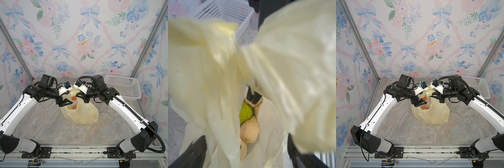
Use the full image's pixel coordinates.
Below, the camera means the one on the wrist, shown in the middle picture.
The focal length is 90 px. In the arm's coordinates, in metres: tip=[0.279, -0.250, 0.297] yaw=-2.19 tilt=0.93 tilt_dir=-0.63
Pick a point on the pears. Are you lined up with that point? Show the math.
Pears: at (250, 131)
Spot straight below the gripper: (247, 136)
Offset right in the image ≈ 0.008 m
Offset up in the image ≈ 0.011 m
Image right, in the arm's axes = (cos(yaw), sin(yaw)) = (cos(-2.19), sin(-2.19)) = (-0.580, -0.814)
Image up, in the arm's axes = (-sin(yaw), cos(yaw)) = (0.814, -0.580)
Move = offset right × image right + offset up × image up = 0.008 × (-0.580, -0.814) + 0.011 × (0.814, -0.580) = (0.004, -0.013) m
New position = tip + move = (0.279, -0.250) + (0.004, -0.013) = (0.283, -0.263) m
Length of the move = √(0.004² + (-0.013)²) = 0.014 m
Lined up (within 0.02 m)? 0.014 < 0.02, so yes
